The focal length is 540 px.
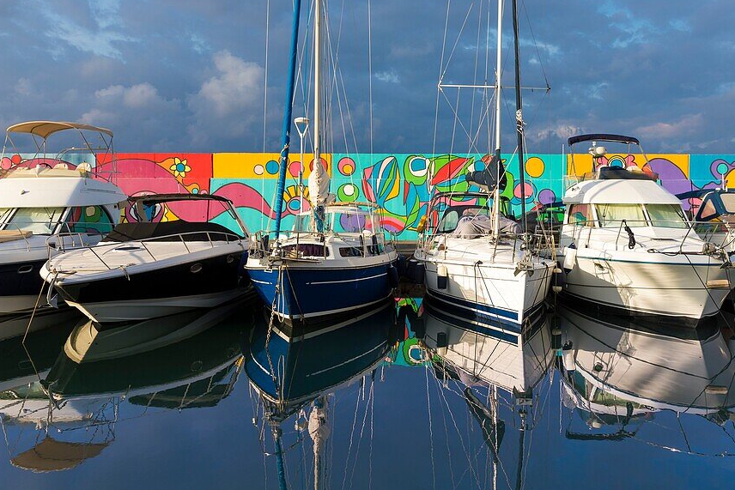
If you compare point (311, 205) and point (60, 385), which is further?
point (311, 205)

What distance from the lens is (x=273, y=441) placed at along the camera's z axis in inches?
241

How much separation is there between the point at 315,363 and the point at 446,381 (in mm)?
2155

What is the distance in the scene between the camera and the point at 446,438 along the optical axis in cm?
607

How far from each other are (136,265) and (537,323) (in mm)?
8080

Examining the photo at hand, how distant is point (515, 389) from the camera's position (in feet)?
24.3

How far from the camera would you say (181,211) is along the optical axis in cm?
2138

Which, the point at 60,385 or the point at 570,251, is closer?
the point at 60,385

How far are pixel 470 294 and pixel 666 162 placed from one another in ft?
50.0

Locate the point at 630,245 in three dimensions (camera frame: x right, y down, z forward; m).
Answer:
(5.40, 0.00, 10.76)

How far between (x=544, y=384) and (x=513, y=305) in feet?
8.98

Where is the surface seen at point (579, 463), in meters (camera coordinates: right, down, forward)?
(2.16, 2.22, 5.45)

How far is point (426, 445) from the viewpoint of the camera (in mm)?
5951

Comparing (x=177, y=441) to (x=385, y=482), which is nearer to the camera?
(x=385, y=482)

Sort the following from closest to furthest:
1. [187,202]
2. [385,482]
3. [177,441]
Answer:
1. [385,482]
2. [177,441]
3. [187,202]

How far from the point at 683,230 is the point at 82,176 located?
14631 mm

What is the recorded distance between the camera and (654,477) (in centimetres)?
509

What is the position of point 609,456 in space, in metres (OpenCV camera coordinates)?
(2.52, 2.21, 5.56)

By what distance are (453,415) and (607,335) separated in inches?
197

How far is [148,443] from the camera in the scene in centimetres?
619

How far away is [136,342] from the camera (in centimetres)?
1013

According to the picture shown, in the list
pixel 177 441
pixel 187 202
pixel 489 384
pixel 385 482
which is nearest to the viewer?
pixel 385 482

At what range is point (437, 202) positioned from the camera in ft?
54.2
